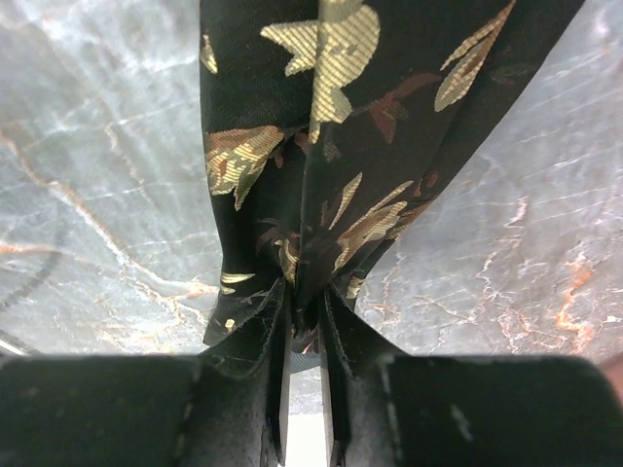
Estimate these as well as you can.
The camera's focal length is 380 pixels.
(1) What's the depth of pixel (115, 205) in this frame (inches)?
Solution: 4.6 in
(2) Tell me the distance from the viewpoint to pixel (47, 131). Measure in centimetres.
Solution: 9.4 cm
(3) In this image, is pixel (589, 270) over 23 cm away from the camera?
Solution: nope
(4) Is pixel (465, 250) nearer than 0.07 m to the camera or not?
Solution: nope
